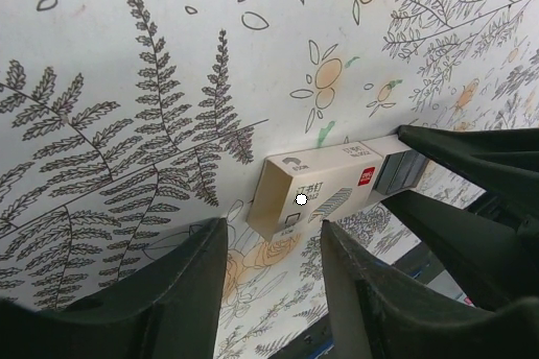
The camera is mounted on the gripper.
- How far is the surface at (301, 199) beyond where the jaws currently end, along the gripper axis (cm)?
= 0.9
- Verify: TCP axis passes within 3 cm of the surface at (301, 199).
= yes
